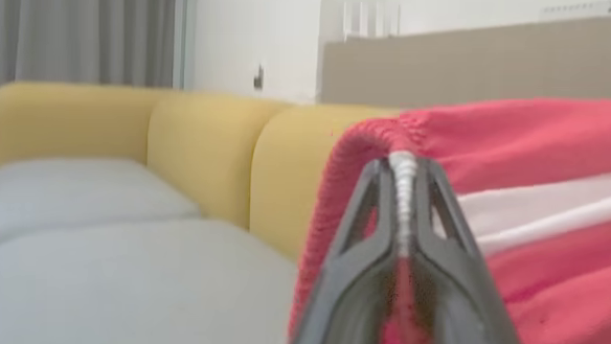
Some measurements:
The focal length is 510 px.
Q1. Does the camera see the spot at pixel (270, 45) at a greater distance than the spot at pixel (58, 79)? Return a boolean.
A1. false

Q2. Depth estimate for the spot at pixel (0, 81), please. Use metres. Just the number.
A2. 3.10

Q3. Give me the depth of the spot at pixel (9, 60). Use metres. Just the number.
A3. 3.12

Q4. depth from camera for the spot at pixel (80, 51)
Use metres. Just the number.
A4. 3.26

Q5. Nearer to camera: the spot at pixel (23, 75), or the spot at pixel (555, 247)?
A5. spot at pixel (555, 247)

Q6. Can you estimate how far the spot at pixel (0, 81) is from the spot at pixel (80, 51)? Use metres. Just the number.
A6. 0.43

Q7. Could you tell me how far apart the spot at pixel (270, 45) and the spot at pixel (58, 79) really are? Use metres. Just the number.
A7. 1.68

